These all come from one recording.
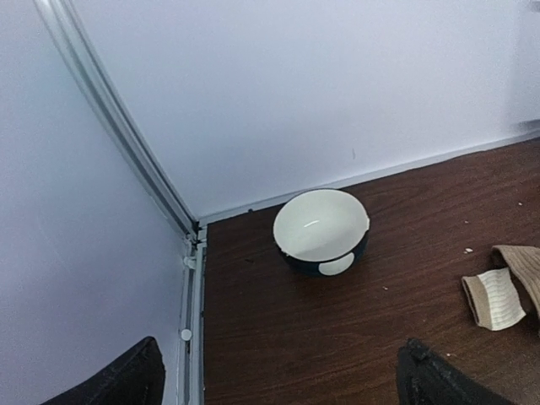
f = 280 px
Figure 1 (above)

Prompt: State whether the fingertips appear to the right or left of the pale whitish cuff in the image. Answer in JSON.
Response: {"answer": "left"}

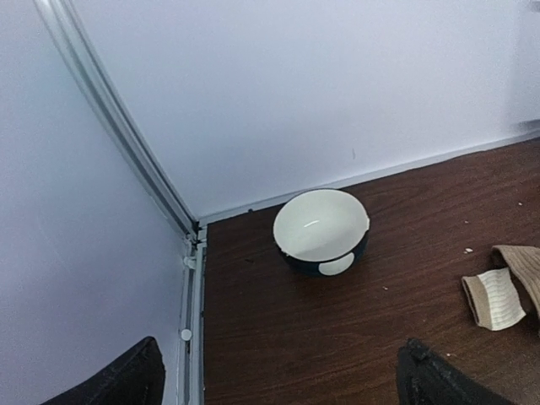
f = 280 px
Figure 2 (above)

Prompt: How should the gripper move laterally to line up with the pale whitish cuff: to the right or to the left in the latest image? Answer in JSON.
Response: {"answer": "right"}

